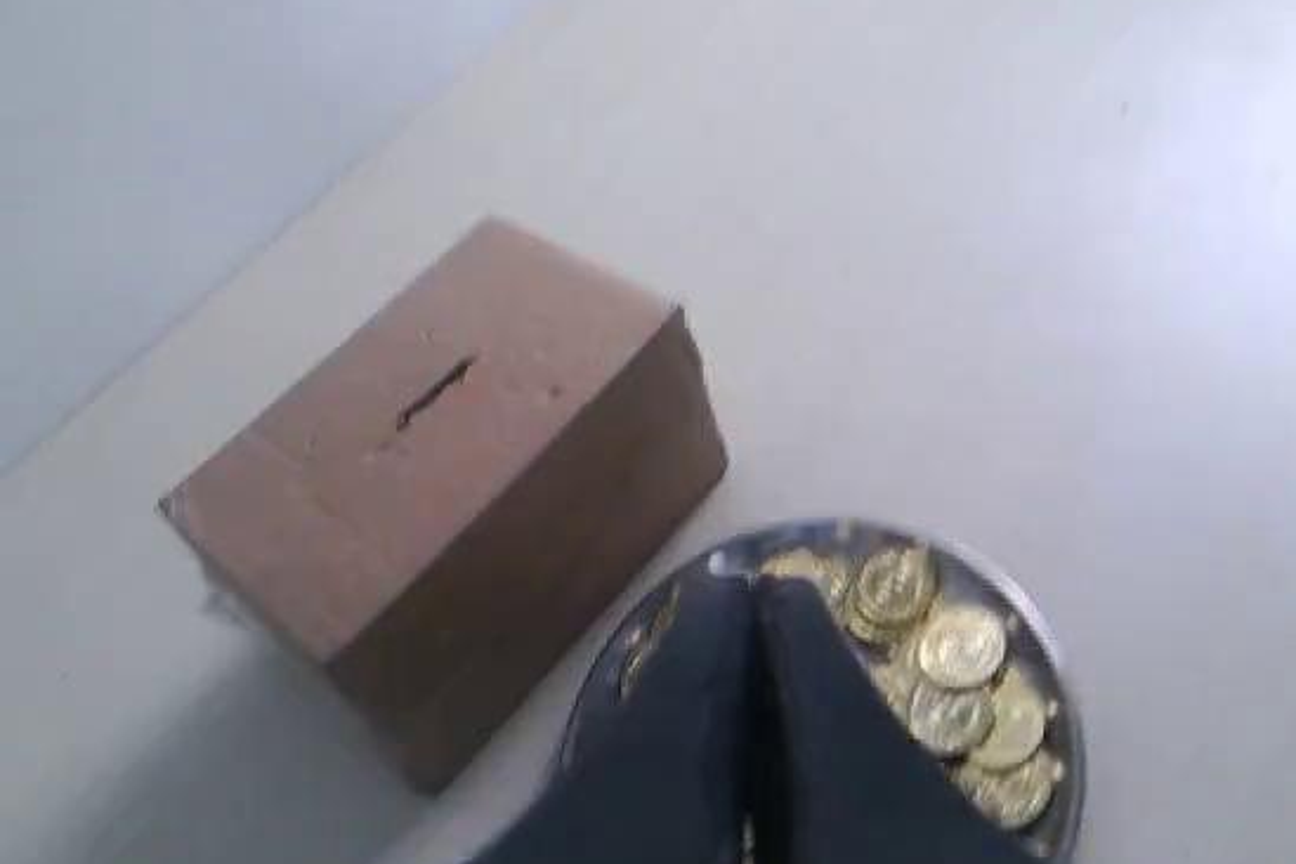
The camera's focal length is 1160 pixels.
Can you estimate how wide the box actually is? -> 7.6in.
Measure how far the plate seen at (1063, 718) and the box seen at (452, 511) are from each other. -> 9.5in.
